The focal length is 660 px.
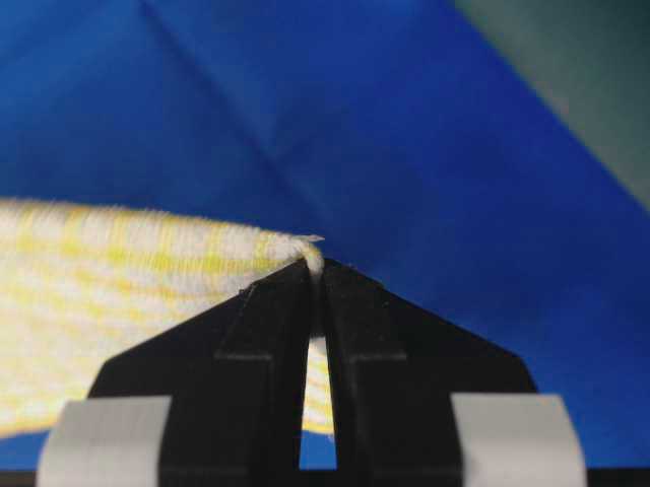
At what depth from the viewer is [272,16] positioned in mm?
364

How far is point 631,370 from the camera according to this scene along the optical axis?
277 millimetres

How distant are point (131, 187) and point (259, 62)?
0.313 feet

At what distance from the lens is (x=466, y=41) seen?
1.124ft

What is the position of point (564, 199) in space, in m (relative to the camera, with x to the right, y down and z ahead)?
(0.113, -0.025, 0.307)

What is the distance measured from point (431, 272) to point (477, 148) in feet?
0.223

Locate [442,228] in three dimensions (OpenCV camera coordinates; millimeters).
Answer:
(57, -11, 309)

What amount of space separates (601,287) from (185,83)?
23.3 cm

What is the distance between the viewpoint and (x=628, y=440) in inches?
10.53

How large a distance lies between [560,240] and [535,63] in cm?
9.4

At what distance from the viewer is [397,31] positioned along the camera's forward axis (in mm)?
350

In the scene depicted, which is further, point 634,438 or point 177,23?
point 177,23

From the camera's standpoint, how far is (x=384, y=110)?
13.19 inches

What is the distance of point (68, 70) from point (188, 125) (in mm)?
83

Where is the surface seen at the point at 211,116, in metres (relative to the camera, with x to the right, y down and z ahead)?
(-0.057, -0.072, 0.347)

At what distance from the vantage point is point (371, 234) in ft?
1.024

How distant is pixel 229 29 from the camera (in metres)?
0.365

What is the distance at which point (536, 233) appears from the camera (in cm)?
30.3

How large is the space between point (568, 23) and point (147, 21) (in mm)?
227

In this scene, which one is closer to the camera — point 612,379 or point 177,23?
point 612,379
